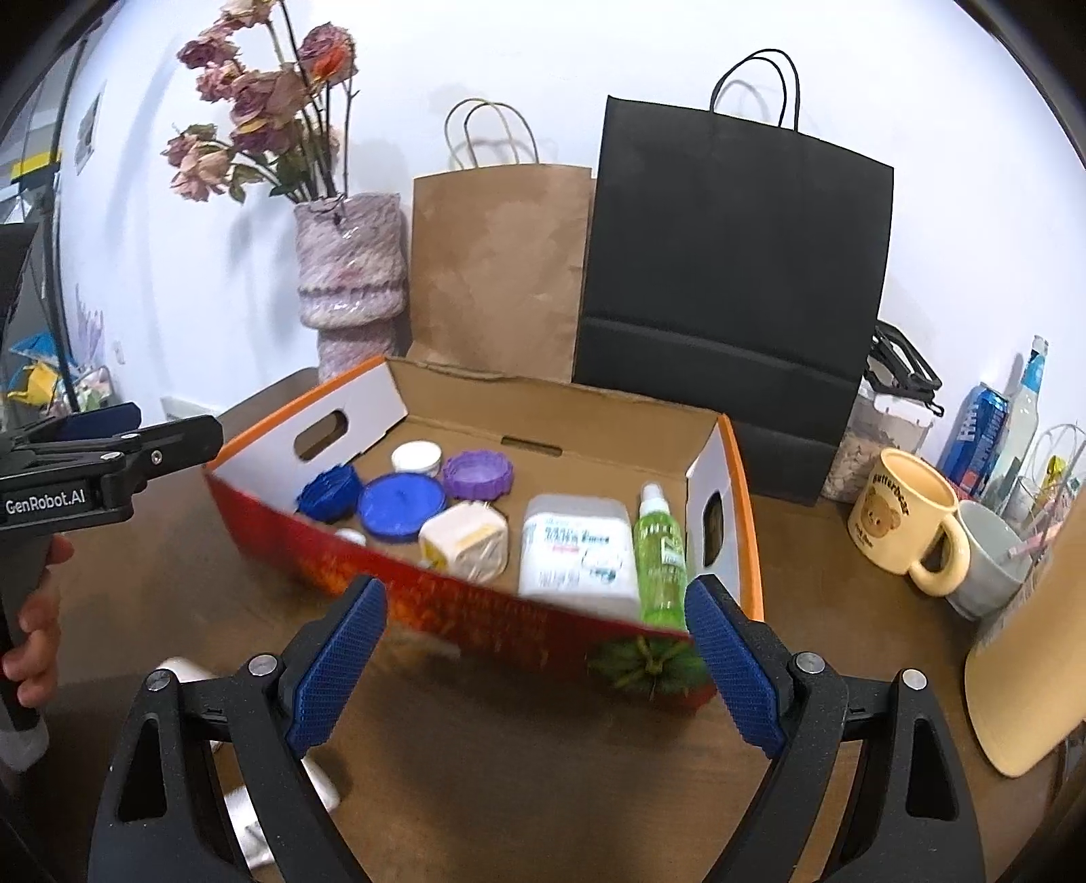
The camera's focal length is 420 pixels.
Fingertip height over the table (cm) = 9.8
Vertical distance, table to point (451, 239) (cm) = 18.1
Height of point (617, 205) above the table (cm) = 22.1
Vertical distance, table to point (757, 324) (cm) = 14.7
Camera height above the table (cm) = 19.7
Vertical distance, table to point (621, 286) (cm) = 15.5
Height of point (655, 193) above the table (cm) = 23.6
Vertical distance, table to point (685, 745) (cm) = 0.0
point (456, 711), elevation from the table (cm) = 0.0
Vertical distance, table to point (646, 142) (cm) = 28.0
